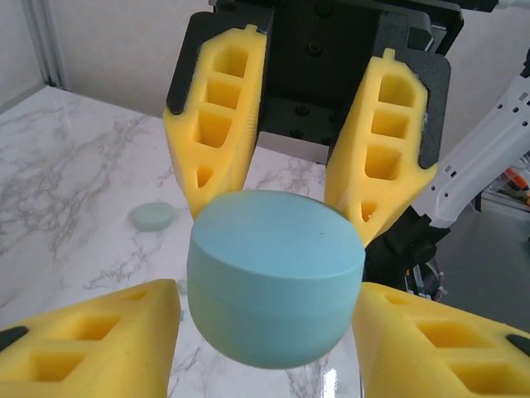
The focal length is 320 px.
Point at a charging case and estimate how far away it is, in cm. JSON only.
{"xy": [277, 278], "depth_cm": 6.1}
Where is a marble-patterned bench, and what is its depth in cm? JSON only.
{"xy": [74, 166], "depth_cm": 55.8}
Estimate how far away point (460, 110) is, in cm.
65.1
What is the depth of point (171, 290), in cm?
8.3
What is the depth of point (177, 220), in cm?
52.3
